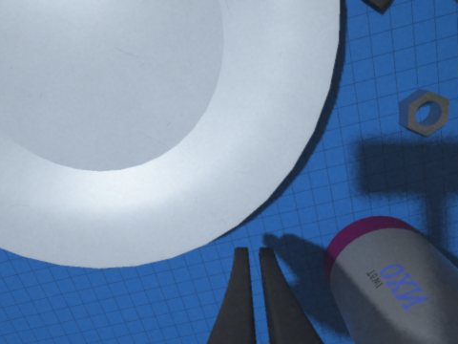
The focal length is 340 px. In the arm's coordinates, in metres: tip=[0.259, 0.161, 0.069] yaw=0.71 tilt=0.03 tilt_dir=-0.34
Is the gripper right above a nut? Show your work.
Nut: pixel (433, 116)
Going straight down, the gripper lands at: (249, 220)
Error right in the picture ≈ 0.091 m
Error up in the picture ≈ 0.060 m
Picture right, in the arm's axes = (cos(yaw), sin(yaw)) = (cos(0.71), sin(0.71)) = (0.758, 0.652)
Picture up, in the arm's axes = (-sin(yaw), cos(yaw)) = (-0.652, 0.758)
Move = error right × picture right + error up × picture up = 0.091 × (0.758, 0.652) + 0.060 × (-0.652, 0.758) = (0.030, 0.105) m
New position = tip + move = (0.259, 0.161) + (0.030, 0.105) = (0.289, 0.266) m
Distance to move = √(0.030² + 0.105²) = 0.109 m
Lined up (within 0.02 m)? 0.109 ≥ 0.02, so no
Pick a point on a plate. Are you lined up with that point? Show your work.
Plate: pixel (116, 118)
Going straight down, the gripper lands at: (249, 220)
Error right in the picture ≈ -0.069 m
Error up in the picture ≈ 0.059 m
Picture right, in the arm's axes = (cos(yaw), sin(yaw)) = (cos(0.71), sin(0.71)) = (0.758, 0.652)
Picture up, in the arm's axes = (-sin(yaw), cos(yaw)) = (-0.652, 0.758)
Move = error right × picture right + error up × picture up = -0.069 × (0.758, 0.652) + 0.059 × (-0.652, 0.758) = (-0.091, 0.000) m
New position = tip + move = (0.259, 0.161) + (-0.091, 0.000) = (0.168, 0.161) m
Distance to move = √((-0.091)² + 0.000²) = 0.091 m
Lined up (within 0.02 m)? 0.091 ≥ 0.02, so no
